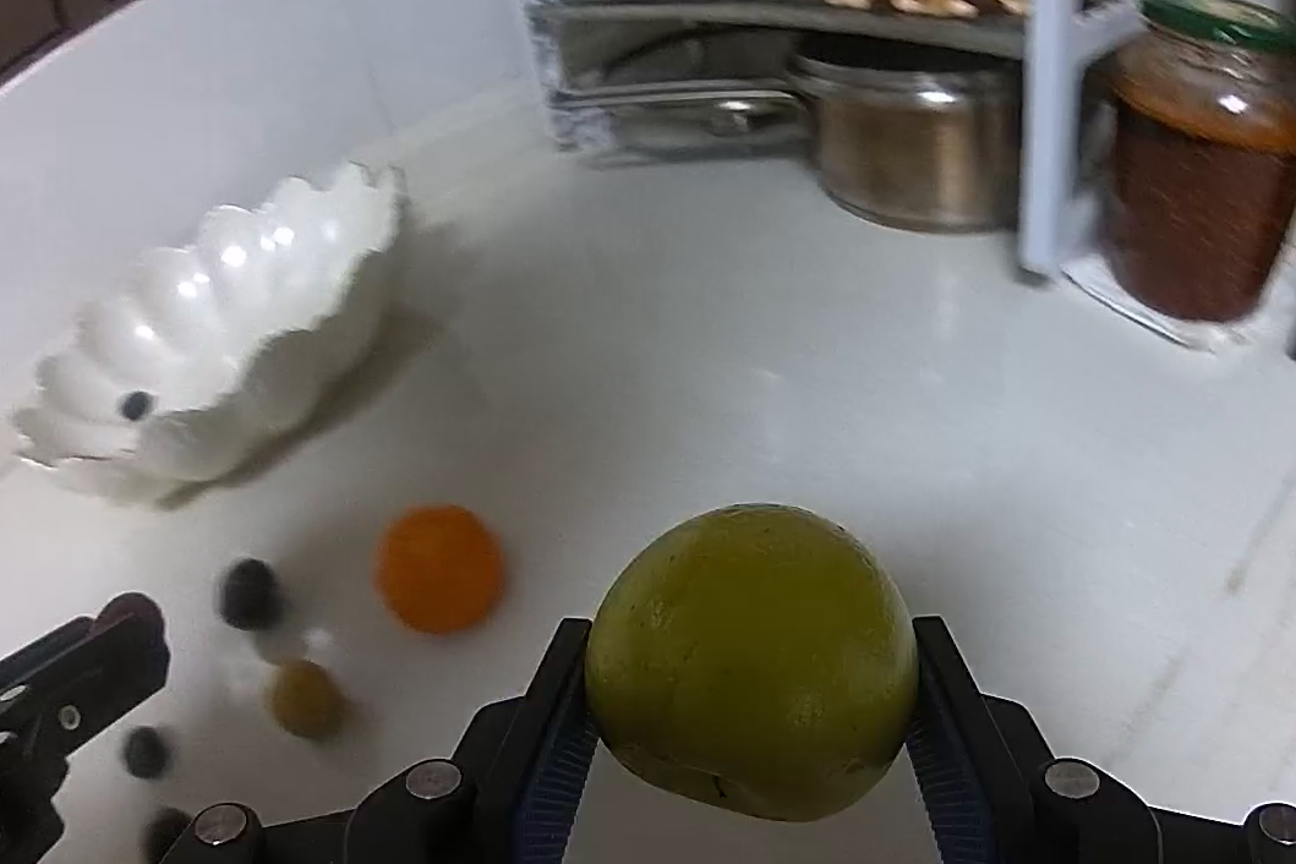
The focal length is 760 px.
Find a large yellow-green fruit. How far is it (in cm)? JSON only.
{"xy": [749, 670], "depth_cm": 8.8}
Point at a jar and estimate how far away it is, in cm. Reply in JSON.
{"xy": [1218, 129], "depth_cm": 24.4}
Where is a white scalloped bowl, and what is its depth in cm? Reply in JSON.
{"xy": [219, 344], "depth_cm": 41.2}
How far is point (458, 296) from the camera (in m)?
0.413
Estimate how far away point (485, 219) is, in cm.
49.0
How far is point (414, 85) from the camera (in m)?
0.501
